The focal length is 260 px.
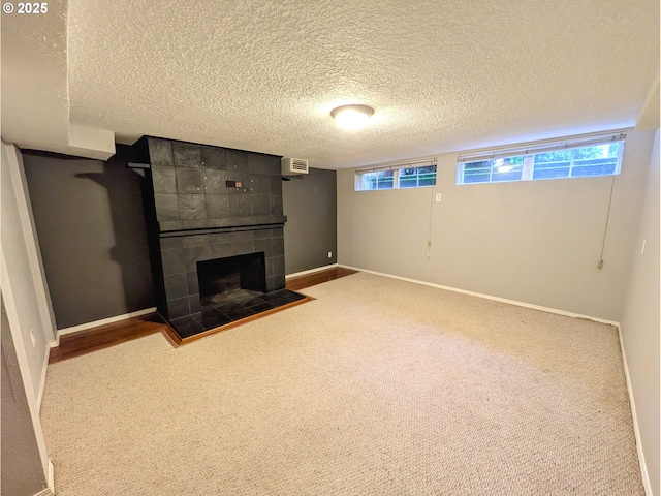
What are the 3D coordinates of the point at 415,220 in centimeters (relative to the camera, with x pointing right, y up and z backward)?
(140, 45, -424)

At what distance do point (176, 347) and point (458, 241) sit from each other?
147 inches

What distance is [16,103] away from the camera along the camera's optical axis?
1380 millimetres

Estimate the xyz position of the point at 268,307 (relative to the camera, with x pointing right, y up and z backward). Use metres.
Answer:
(-0.81, -0.77, -3.34)

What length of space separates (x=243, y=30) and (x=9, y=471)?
2117mm

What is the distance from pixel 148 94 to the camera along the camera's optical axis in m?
1.68

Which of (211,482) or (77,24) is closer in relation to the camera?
(77,24)

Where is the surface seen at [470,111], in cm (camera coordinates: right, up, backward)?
(112, 109, -207)

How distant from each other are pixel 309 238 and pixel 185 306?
2511 millimetres

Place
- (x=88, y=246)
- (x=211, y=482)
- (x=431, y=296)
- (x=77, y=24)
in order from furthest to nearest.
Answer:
(x=431, y=296) > (x=88, y=246) > (x=211, y=482) > (x=77, y=24)

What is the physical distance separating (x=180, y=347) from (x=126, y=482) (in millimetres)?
1271

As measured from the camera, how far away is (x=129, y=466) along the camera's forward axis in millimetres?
1325

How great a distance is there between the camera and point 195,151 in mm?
2939

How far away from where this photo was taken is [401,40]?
1.18 meters

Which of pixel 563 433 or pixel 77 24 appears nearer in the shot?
pixel 77 24

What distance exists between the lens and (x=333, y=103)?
6.19 ft

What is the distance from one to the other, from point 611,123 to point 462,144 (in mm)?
1264

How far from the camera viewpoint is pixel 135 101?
1.79 m

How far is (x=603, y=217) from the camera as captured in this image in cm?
271

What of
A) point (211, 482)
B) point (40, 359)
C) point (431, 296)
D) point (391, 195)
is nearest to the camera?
point (211, 482)

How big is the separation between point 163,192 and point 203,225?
1.72ft

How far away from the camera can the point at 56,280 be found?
2652mm

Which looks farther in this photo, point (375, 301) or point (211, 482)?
point (375, 301)
